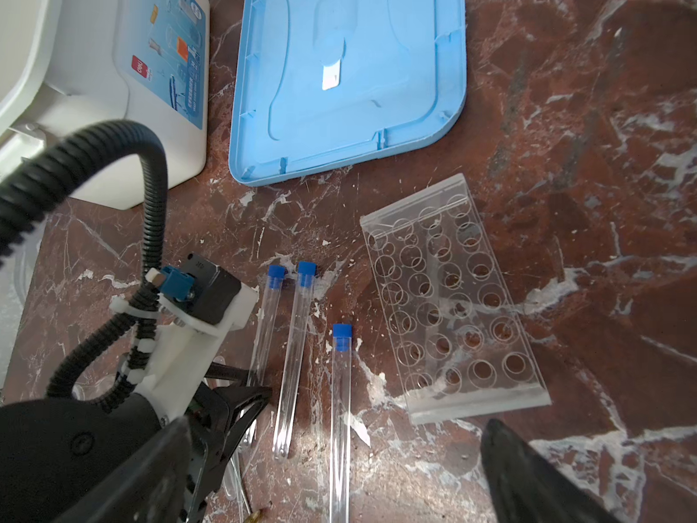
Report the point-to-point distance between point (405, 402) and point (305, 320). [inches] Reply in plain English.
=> Approximately 4.1 inches.
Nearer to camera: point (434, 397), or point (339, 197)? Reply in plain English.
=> Point (434, 397) is the nearer one.
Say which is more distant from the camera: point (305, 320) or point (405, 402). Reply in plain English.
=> Point (305, 320) is the more distant one.
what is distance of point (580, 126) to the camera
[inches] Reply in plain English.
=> Close to 8.1 inches.
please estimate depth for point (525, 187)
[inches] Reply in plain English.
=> About 8.4 inches from the camera.
